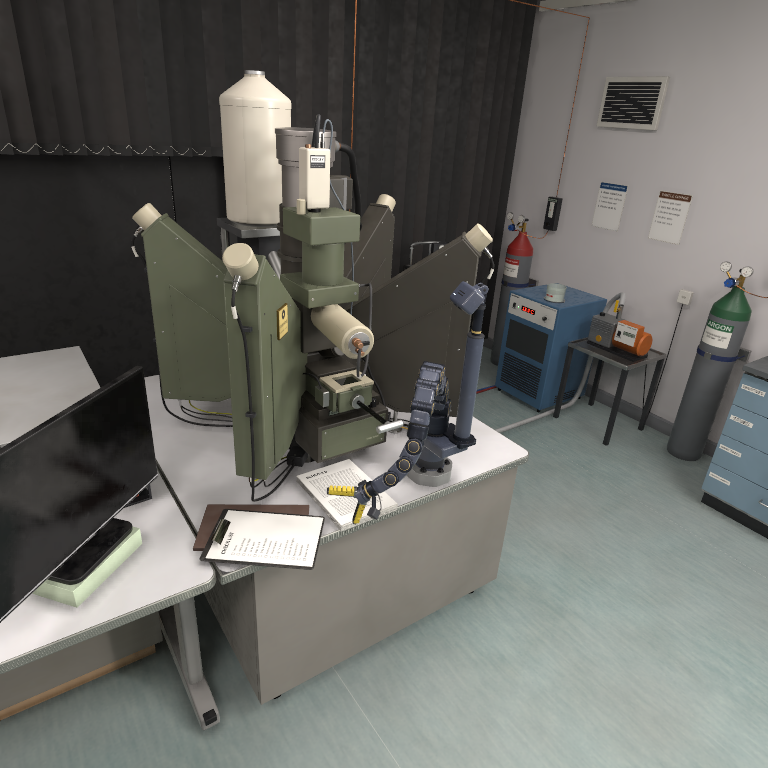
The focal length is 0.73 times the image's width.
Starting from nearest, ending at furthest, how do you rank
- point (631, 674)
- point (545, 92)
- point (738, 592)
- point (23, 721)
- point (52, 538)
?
point (52, 538) < point (23, 721) < point (631, 674) < point (738, 592) < point (545, 92)

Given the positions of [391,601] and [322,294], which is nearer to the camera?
[322,294]

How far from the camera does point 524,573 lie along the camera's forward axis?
8.712 ft

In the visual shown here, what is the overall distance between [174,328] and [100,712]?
4.414 feet

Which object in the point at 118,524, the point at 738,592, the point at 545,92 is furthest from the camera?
the point at 545,92

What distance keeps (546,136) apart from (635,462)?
2478 millimetres

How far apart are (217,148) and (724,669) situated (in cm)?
348.4

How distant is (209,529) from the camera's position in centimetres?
168.4

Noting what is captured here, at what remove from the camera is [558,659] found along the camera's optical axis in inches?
88.23

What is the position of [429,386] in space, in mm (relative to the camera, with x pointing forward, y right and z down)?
(1548, 124, 7)

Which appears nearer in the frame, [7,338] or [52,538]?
[52,538]

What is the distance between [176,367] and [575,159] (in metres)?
3.326

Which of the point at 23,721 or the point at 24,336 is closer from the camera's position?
the point at 23,721

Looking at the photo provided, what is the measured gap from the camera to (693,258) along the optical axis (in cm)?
355.8

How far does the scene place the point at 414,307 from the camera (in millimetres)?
2013

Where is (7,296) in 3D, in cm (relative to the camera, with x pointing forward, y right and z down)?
(300.4, -199.5, -46.4)

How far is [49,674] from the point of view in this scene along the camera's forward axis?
1.928m

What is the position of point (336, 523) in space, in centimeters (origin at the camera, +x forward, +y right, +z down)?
(174.6, -14.6, 42.9)

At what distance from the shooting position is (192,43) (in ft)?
9.606

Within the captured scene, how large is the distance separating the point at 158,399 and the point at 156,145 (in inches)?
58.69

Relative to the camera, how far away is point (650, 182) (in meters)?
3.684

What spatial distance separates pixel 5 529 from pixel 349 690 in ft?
4.464

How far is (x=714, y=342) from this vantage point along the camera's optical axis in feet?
10.902
